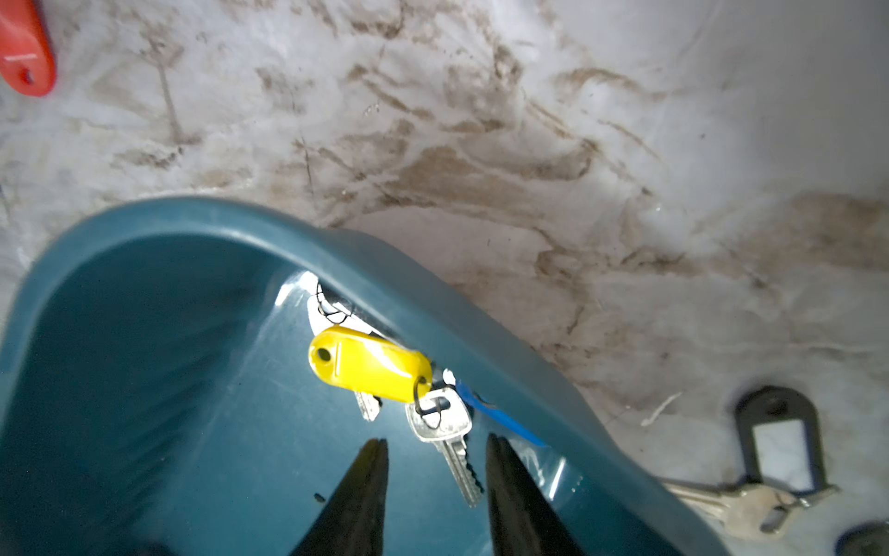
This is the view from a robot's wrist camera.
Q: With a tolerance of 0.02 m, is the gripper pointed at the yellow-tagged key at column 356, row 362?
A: no
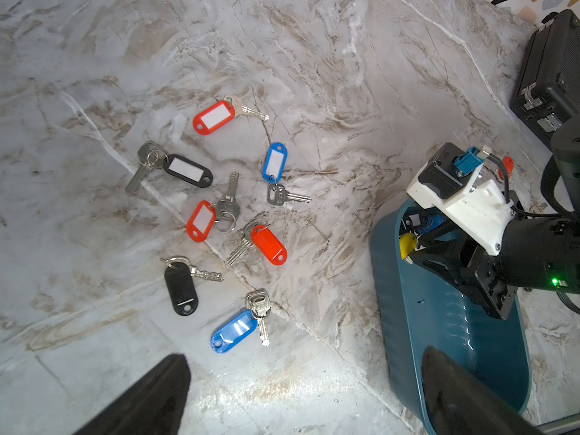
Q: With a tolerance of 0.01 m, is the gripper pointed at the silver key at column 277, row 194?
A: no
